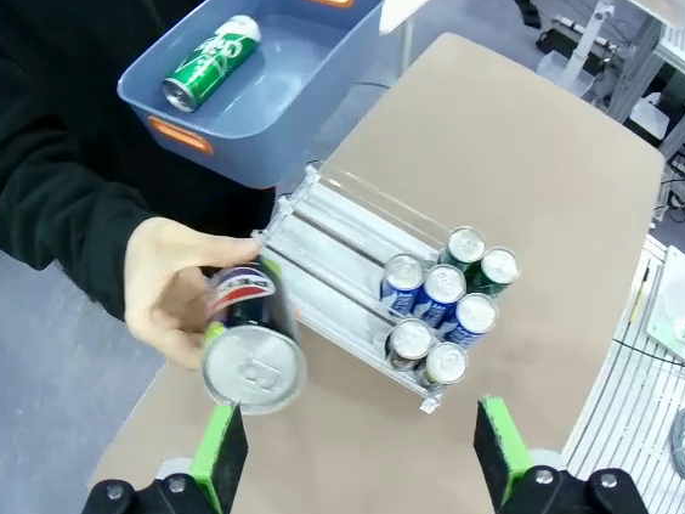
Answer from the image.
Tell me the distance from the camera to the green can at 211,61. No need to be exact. 45 cm
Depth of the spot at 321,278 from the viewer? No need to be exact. 69 cm
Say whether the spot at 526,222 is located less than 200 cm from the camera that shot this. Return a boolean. true
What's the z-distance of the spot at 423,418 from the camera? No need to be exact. 60 cm
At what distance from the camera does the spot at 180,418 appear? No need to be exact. 61 cm
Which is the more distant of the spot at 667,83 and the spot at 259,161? the spot at 667,83
